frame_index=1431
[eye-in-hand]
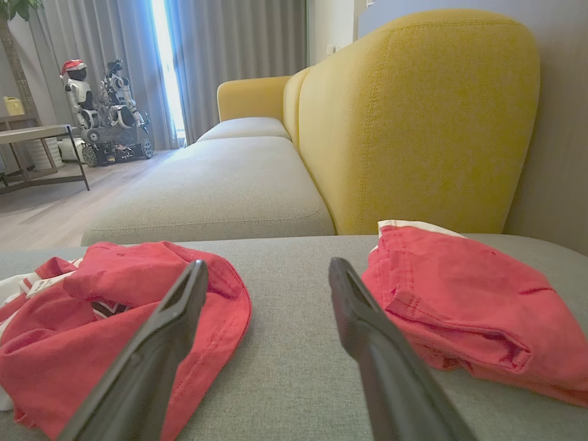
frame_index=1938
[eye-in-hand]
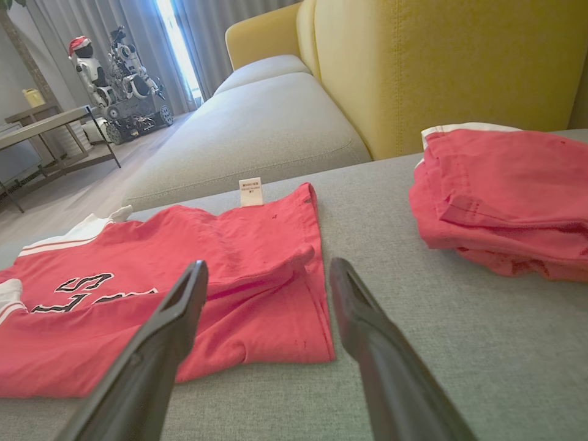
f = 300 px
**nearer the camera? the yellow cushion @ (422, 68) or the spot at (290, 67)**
It's the yellow cushion @ (422, 68).

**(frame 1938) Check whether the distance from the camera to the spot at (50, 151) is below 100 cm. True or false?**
False.

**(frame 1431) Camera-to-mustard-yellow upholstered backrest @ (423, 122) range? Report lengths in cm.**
52 cm.

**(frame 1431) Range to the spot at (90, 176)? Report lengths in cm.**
The depth is 249 cm.

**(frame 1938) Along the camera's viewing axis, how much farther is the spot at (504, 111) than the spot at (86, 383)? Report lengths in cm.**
About 34 cm.

